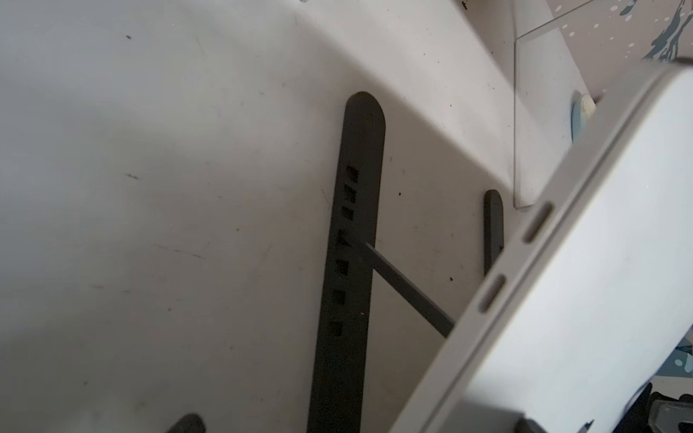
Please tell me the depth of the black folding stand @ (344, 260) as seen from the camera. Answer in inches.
approx. 6.9 inches
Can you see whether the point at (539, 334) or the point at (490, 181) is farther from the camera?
the point at (490, 181)
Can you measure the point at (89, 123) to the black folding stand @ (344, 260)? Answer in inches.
approx. 4.3 inches
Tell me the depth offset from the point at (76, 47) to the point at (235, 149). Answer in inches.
approx. 1.3 inches
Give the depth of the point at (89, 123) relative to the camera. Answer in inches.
approx. 4.5 inches
